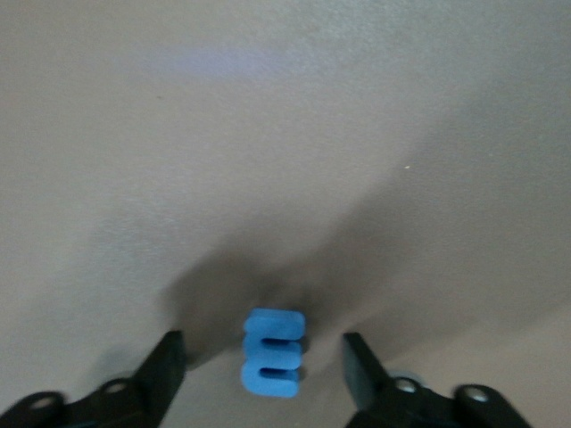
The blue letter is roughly two centimetres across.
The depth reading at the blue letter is fourteen centimetres.
